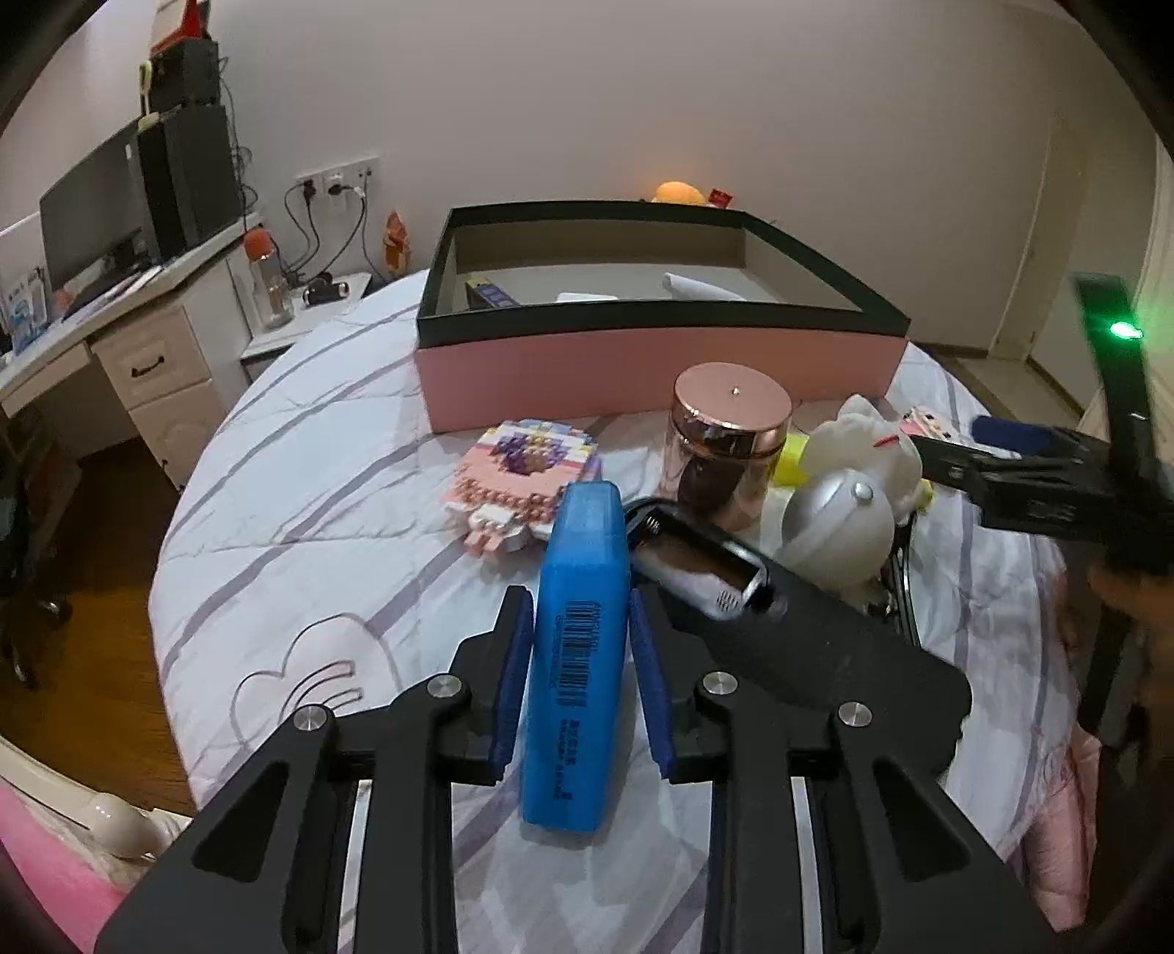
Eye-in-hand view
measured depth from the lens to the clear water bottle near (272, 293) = 852 mm
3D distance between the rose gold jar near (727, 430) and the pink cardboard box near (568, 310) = 84 mm
